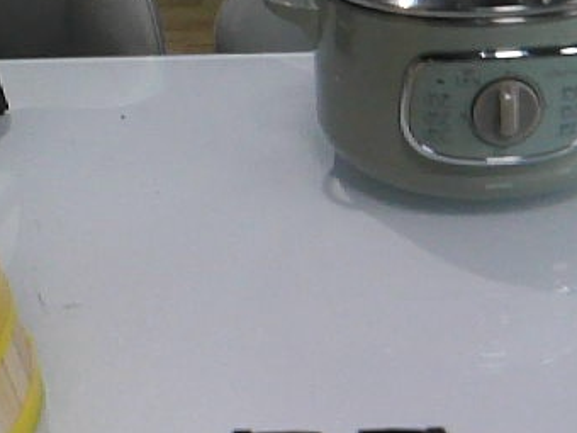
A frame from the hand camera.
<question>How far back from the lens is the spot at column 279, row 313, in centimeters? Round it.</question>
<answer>50</answer>
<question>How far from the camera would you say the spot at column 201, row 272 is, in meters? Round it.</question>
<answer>0.54</answer>
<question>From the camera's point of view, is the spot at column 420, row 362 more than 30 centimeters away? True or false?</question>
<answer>True.</answer>
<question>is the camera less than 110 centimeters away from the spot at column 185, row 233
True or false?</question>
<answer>True.</answer>
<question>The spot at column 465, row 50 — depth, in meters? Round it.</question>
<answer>0.49</answer>
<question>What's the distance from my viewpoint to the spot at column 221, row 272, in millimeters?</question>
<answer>536</answer>
